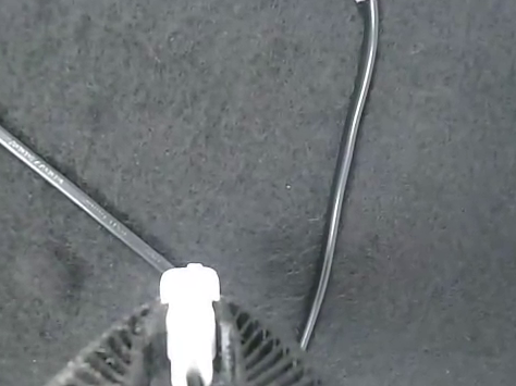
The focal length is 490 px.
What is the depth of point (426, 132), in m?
0.164
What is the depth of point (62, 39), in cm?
15.4
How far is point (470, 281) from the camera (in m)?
0.173
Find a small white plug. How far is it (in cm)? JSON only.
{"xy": [191, 288], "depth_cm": 13.0}
